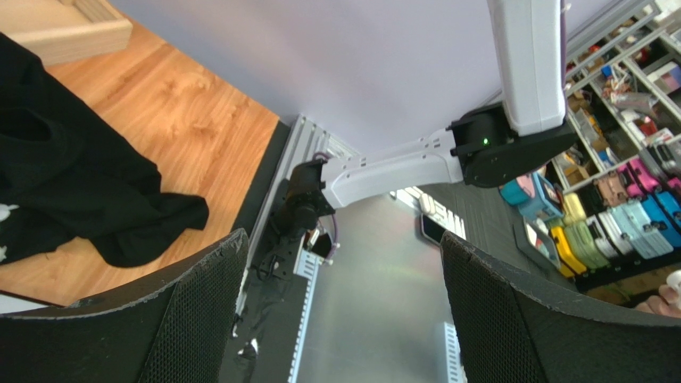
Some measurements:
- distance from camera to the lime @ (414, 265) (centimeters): Not found.
- crumpled black cloth t-shirt (x, y): (72, 184)
